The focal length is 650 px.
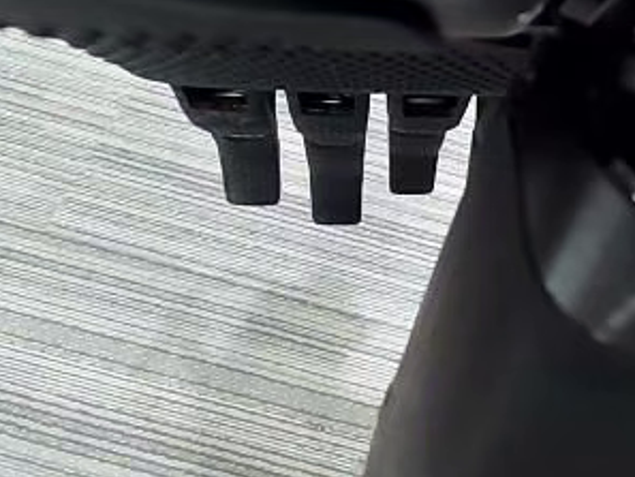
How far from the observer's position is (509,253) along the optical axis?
3.51 inches

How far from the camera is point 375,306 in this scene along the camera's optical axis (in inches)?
24.69

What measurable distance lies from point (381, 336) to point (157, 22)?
0.56 m

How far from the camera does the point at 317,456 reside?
59.2cm

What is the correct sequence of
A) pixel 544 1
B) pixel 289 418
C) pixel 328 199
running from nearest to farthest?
pixel 544 1 < pixel 328 199 < pixel 289 418

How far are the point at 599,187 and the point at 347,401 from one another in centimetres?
54.8

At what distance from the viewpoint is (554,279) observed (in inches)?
3.29

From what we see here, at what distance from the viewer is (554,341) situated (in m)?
0.09

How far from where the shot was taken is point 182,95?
0.351 feet

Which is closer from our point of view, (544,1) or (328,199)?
(544,1)

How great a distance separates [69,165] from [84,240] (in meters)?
0.08

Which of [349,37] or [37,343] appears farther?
[37,343]

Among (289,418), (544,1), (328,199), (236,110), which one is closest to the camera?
(544,1)

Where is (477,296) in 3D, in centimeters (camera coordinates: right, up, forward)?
(2.4, -0.9, 9.7)

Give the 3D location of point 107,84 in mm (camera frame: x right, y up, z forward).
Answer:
(-213, 162, 710)

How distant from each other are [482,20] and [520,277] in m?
0.04

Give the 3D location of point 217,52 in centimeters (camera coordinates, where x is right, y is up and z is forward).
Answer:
(-1.3, 2.4, 8.5)

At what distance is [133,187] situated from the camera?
26.58 inches

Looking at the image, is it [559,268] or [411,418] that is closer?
[559,268]

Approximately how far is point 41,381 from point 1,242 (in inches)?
5.40

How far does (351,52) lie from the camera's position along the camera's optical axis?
83mm

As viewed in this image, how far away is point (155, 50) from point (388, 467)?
0.09 metres

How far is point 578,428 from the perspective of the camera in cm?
9.1
